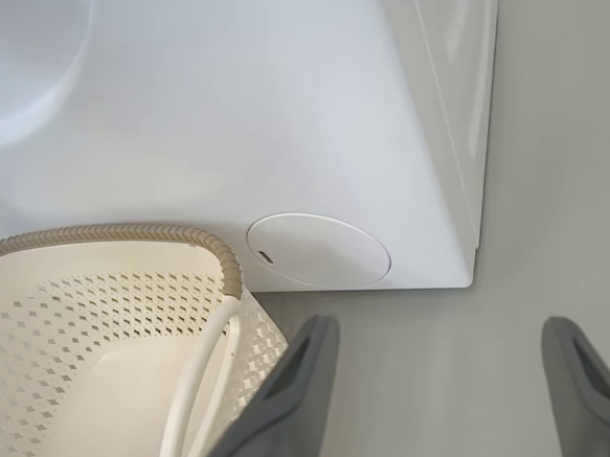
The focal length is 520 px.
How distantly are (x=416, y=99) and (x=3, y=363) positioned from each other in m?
0.435

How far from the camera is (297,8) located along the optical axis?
0.220 m

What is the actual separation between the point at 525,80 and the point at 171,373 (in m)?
0.453

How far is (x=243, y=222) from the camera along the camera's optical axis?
37.5cm

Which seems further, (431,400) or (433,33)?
(431,400)

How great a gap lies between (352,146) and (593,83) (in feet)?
1.104

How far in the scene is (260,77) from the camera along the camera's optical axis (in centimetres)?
25.8

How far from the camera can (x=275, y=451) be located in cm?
7.2

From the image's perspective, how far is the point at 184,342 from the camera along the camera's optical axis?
502 millimetres

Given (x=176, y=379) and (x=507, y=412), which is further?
(x=176, y=379)

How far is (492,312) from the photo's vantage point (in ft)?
1.258

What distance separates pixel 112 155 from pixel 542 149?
1.157ft

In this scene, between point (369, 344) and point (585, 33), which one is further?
point (585, 33)

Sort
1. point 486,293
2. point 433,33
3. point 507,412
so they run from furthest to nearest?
point 486,293, point 507,412, point 433,33

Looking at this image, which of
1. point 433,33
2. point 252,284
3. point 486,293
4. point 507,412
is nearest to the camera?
point 433,33

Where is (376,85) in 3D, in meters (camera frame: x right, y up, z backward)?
(0.034, 0.067, -0.242)

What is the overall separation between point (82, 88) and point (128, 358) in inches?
12.17

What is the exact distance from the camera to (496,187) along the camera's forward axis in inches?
17.63

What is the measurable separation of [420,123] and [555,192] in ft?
0.749

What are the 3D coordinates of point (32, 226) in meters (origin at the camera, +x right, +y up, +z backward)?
(-0.206, 0.001, -0.452)

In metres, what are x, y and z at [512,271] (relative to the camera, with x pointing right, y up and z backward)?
(0.169, -0.035, -0.396)

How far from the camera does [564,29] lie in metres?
0.527

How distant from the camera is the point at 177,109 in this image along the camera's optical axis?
291mm
